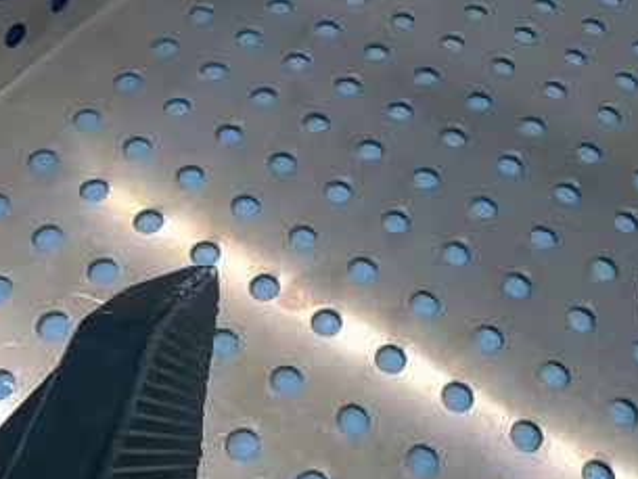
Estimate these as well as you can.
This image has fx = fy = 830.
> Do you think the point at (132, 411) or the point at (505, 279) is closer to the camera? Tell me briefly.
the point at (132, 411)
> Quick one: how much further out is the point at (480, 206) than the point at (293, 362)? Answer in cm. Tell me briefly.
Just about 2.9 centimetres.
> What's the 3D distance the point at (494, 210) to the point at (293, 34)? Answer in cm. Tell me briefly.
approx 7.6 centimetres
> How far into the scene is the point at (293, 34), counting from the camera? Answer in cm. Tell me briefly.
Roughly 23.0 centimetres from the viewpoint.
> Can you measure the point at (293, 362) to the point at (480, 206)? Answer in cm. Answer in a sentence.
I'd say 6.4 centimetres.
